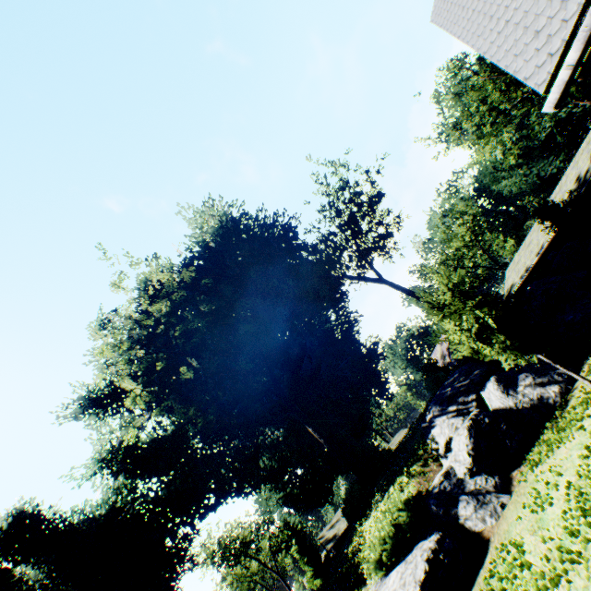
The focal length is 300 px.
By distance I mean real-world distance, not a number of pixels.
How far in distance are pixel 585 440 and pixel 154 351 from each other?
25819 millimetres

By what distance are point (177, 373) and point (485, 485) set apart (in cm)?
1937

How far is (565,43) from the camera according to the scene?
3131 millimetres

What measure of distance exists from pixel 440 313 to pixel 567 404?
4480 millimetres

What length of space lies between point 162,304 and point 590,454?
21.9 metres

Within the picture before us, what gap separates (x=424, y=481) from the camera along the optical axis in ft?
36.8

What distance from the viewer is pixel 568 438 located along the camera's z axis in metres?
7.42

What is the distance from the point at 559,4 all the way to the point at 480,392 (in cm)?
1168

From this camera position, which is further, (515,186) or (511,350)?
(515,186)

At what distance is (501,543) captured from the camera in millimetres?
6910

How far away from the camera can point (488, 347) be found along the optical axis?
8.15 m

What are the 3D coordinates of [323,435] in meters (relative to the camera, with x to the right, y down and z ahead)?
(2.11, 10.46, 22.09)

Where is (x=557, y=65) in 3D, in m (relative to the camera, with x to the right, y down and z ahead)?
(2.89, -2.54, 3.26)

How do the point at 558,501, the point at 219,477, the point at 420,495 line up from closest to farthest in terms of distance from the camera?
the point at 558,501, the point at 420,495, the point at 219,477

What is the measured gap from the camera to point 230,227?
25.4 m

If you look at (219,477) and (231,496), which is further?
(231,496)

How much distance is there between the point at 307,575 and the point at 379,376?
144 feet

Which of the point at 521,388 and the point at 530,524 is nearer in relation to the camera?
the point at 530,524

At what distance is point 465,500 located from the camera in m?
8.84

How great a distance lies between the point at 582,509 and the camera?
200 inches

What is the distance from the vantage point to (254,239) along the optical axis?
26375mm

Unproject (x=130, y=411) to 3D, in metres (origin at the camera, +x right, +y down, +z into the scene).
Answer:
(-14.35, 10.09, 25.72)

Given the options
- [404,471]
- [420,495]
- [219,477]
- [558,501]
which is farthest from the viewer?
[219,477]
